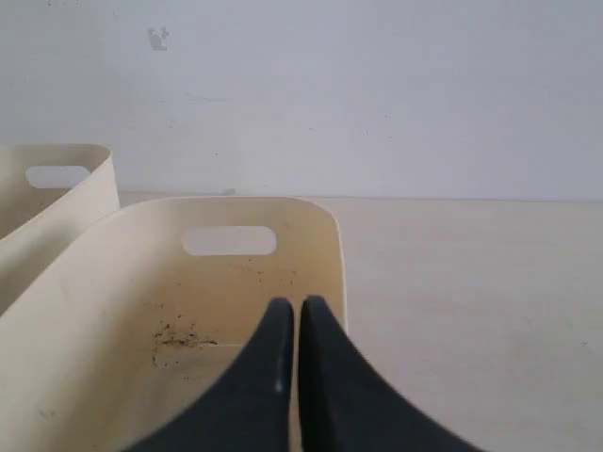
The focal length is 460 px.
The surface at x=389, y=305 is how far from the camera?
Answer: The depth is 46.2 centimeters.
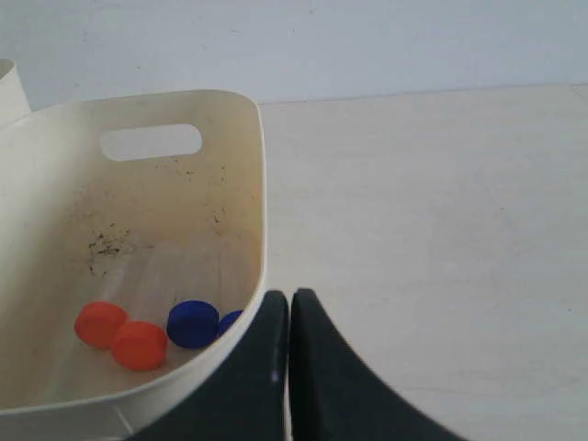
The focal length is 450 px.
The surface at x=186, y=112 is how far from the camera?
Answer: The depth is 34.1 centimeters.
